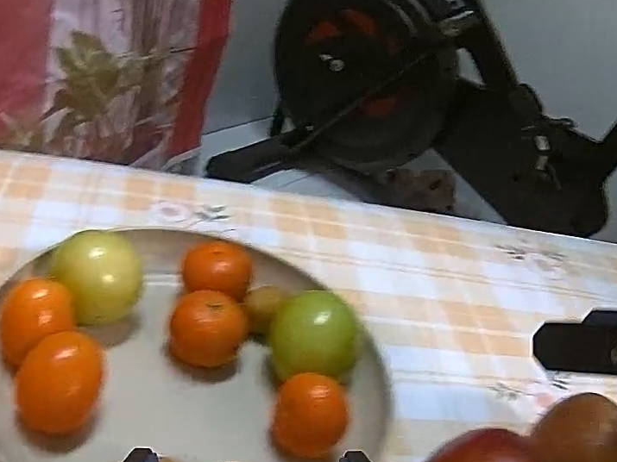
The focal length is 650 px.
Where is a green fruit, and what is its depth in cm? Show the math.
Position in the image: (313, 333)
Edges: (267, 336), (360, 333)
Apparent size = √((360 - 267)² + (336 - 333)²) = 93 px
Actual size ≈ 4.4 cm
Depth = focal length · actual size / apparent size = 650 · 4.4 / 93 = 30.8 cm
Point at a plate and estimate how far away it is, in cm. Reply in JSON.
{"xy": [208, 419], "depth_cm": 29.4}
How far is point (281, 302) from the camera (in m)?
0.33
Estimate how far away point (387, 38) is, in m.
1.26
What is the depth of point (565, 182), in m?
1.16
